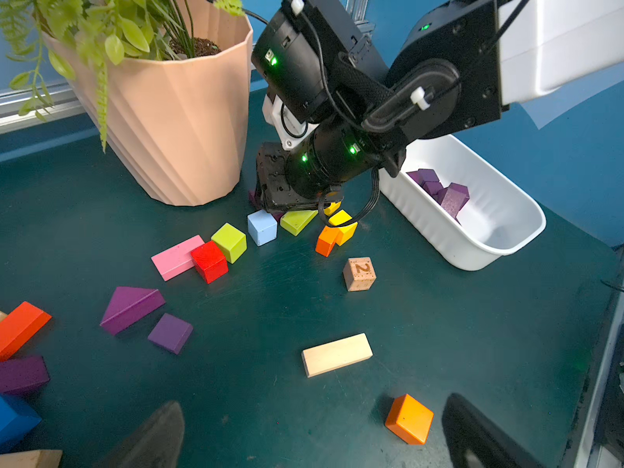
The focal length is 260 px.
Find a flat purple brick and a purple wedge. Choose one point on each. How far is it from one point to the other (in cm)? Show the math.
Flat purple brick: pixel (171, 332), depth ≈ 26.4 cm
Purple wedge: pixel (130, 308), depth ≈ 26.3 cm
Gap in the image plane ≈ 4.7 cm
Depth gap = 26.4 - 26.3 = 0.1 cm
Distance = √(gap in the image plane² + depth gap²) = √(4.7² + 0.1²) = 4.7 cm
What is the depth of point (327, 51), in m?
0.165
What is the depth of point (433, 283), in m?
0.366
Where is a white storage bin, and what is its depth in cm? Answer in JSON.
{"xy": [468, 250], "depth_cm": 35.1}
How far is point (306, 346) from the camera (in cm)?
29.3
